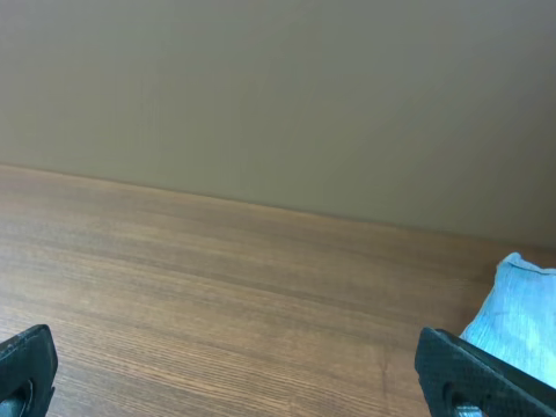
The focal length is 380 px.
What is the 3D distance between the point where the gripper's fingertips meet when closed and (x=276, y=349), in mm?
271

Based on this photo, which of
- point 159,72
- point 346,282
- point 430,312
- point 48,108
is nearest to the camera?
point 430,312

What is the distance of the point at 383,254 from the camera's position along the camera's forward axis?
531 millimetres

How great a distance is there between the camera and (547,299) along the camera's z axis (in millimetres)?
406

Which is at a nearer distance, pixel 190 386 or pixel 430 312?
pixel 190 386

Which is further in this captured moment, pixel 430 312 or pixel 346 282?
pixel 346 282

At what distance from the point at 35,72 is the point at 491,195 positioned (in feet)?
2.48

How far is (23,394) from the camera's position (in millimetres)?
77

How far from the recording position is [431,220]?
2.026 ft

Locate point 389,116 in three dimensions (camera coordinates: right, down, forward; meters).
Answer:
(0.160, -0.133, 0.557)

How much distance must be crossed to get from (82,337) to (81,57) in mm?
459

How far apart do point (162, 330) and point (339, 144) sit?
1.236ft

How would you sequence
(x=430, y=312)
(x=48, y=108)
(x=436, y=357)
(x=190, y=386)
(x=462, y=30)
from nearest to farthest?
(x=436, y=357) < (x=190, y=386) < (x=430, y=312) < (x=462, y=30) < (x=48, y=108)

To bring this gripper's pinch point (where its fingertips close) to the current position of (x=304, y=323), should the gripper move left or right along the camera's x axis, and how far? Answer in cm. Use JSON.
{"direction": "right", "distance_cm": 3.4}

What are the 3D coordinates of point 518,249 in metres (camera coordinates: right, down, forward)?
(0.359, 0.062, 0.595)

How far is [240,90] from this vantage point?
22.31 inches

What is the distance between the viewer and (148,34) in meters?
0.55

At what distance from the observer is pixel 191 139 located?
2.000 ft

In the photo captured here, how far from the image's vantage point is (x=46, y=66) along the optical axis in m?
0.59

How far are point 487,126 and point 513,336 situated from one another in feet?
1.02

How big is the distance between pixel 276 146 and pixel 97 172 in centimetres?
33.3

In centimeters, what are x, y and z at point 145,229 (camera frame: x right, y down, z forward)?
(-18.7, 3.0, 51.6)

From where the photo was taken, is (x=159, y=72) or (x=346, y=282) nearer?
(x=346, y=282)

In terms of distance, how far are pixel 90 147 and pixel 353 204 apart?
46.6 cm

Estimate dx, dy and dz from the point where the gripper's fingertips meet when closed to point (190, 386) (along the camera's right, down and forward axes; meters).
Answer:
(-0.062, 0.109, 0.204)

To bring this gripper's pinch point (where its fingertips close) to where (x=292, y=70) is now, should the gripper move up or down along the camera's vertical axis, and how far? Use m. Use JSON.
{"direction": "up", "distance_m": 0.234}

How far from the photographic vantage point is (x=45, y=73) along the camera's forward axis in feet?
1.95
